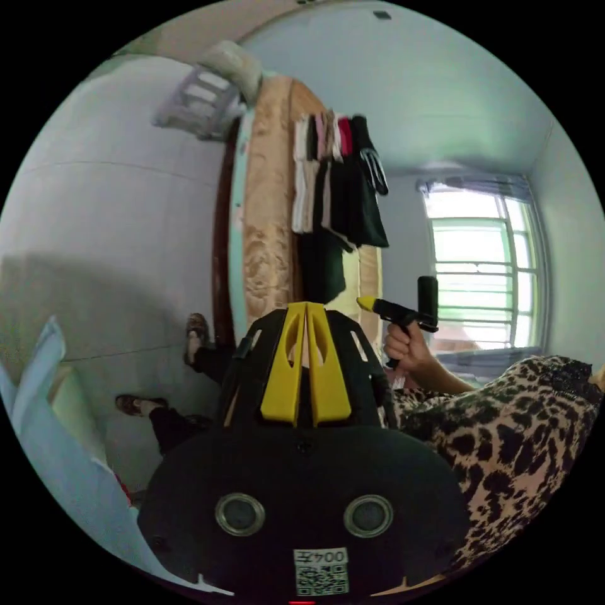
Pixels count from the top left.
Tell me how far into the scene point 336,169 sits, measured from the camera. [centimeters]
approximately 41.0 cm
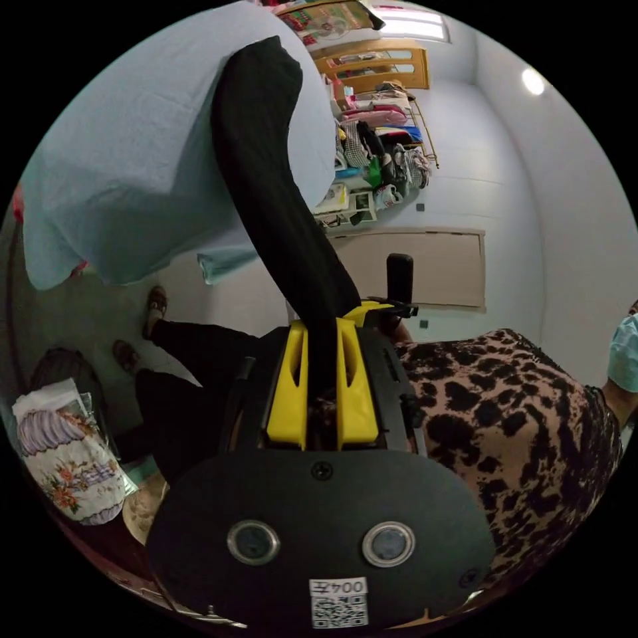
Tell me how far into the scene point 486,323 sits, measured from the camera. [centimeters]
approximately 160.4 cm
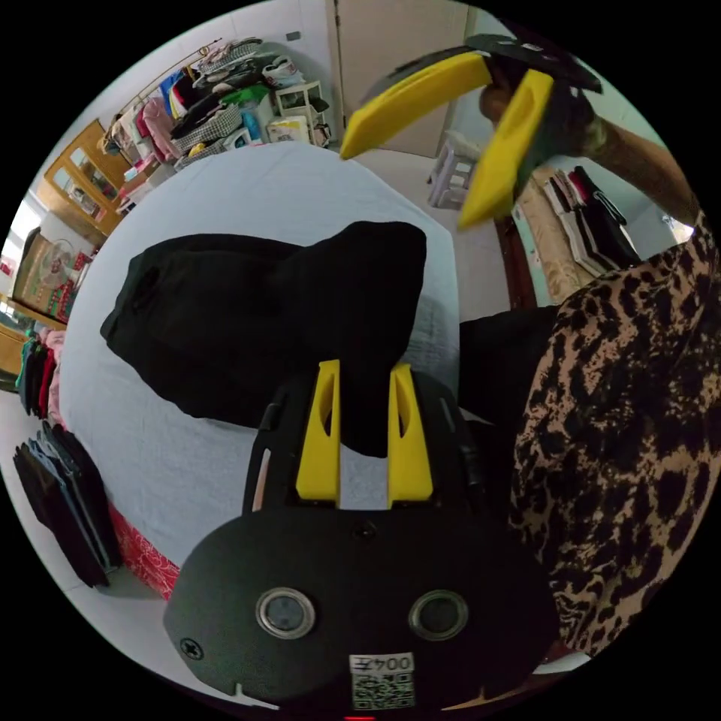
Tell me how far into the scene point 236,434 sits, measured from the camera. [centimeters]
approximately 17.6 cm
